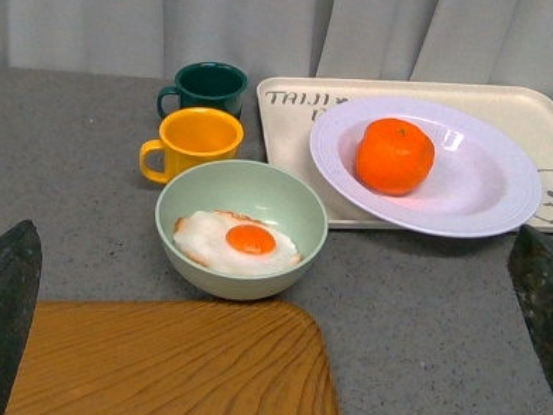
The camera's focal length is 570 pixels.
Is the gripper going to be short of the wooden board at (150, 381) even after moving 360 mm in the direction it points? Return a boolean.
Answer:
False
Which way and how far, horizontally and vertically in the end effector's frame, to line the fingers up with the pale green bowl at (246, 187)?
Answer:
14 mm right, 222 mm down
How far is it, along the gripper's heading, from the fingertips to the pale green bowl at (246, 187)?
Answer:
330 mm
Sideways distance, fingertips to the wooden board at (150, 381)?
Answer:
55 mm left
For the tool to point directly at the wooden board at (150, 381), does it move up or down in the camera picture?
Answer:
Down
